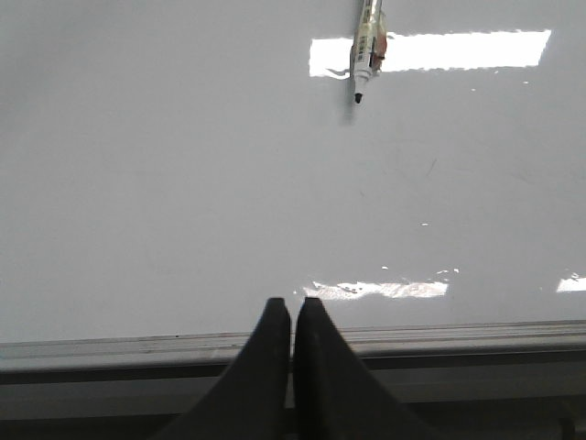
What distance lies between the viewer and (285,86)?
384 millimetres

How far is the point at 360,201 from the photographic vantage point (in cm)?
35.8

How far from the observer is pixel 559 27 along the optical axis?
0.411 metres

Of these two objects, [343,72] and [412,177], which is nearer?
[412,177]

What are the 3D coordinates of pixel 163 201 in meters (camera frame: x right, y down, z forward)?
(-0.101, 0.000, 0.352)

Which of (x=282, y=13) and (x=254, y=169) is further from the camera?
(x=282, y=13)

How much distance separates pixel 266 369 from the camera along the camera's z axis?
0.261 feet

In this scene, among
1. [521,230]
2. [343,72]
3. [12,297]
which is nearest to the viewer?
[12,297]

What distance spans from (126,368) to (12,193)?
0.526 feet

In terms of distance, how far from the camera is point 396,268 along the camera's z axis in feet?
1.133

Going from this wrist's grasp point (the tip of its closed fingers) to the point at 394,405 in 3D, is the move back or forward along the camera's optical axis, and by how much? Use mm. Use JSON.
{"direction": "back", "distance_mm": 46}

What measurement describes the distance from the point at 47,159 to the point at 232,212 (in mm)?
151

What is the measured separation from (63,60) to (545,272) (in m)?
0.424

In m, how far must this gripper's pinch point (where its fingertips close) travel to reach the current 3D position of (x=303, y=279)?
0.225

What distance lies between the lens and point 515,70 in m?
0.398

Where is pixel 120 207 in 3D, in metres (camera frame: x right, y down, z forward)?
(-0.133, 0.005, 0.349)

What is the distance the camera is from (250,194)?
356 mm

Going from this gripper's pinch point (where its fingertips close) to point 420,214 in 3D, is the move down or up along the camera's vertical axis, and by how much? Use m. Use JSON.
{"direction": "up", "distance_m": 0.023}

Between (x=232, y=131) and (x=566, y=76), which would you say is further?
(x=566, y=76)

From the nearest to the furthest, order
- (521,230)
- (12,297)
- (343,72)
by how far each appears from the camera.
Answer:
(12,297) < (521,230) < (343,72)

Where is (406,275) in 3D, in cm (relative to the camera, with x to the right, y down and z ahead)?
(8.6, 5.6, 34.4)

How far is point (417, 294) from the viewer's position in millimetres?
341

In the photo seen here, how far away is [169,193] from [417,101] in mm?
220

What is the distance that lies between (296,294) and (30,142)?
0.241m

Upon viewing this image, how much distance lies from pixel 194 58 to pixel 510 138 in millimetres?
275

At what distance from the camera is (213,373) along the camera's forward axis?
0.322 m

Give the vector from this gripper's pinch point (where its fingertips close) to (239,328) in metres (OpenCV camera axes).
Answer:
(-0.039, 0.059, 0.212)
